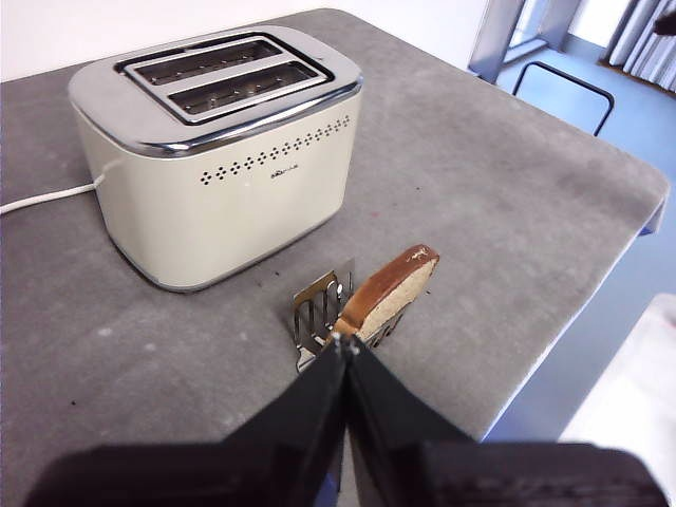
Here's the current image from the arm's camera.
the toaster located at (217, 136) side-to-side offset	9.7 cm to the left
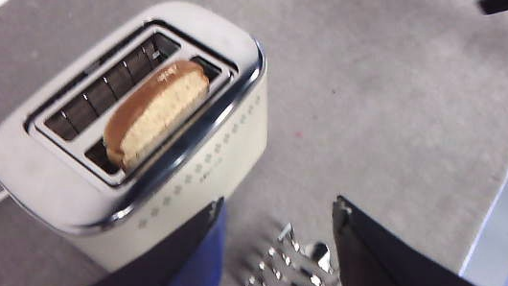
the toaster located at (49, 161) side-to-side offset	19.3 cm to the left
